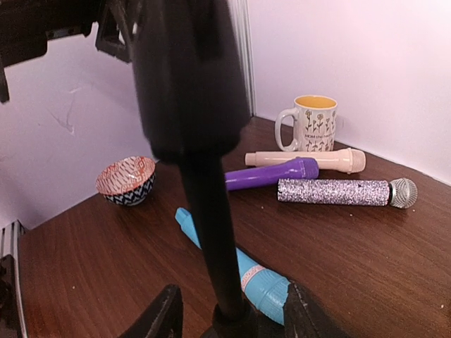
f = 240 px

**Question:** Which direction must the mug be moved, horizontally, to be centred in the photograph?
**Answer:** left

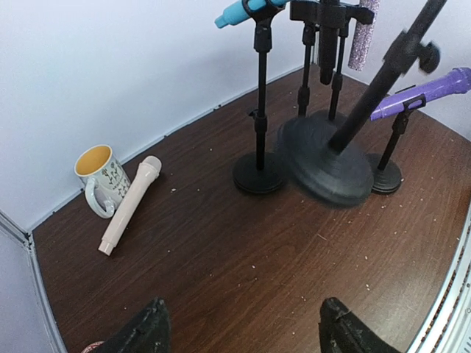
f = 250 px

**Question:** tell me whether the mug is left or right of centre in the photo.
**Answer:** left

